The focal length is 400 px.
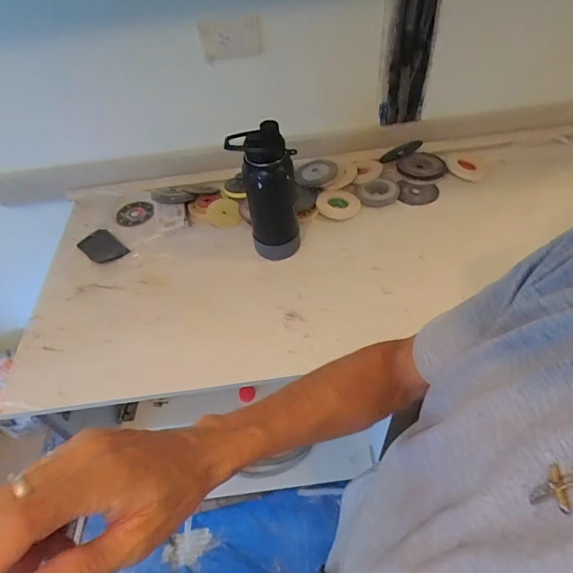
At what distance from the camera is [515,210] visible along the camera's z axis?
851 mm

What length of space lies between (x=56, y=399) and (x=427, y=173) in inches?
35.50

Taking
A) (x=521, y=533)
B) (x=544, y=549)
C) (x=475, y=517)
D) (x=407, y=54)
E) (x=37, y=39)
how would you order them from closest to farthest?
(x=544, y=549), (x=521, y=533), (x=475, y=517), (x=37, y=39), (x=407, y=54)

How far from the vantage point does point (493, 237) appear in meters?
0.801

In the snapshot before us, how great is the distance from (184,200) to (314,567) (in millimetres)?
1127

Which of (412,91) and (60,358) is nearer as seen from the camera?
(60,358)

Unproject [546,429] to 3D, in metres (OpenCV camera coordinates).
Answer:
(0.125, 0.069, 0.194)

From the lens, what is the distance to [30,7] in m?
0.531

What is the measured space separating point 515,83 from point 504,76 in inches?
1.66

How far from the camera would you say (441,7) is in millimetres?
892

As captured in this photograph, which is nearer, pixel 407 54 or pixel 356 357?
pixel 356 357

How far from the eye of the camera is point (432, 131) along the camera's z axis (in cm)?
106.2

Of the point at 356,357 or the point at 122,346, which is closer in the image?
the point at 356,357

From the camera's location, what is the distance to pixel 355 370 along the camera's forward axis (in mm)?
384

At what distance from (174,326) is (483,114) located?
975 mm

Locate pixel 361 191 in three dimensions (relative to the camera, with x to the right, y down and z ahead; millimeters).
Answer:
(174, -222, 938)

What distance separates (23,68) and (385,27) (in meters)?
0.742

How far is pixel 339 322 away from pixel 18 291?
1182mm

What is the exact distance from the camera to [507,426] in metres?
0.224

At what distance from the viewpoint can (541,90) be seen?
3.501 feet

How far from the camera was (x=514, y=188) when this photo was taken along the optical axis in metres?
0.924

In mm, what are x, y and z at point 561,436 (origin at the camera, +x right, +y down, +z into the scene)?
(125, 68, 182)

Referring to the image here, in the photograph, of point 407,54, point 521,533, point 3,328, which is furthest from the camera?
point 3,328
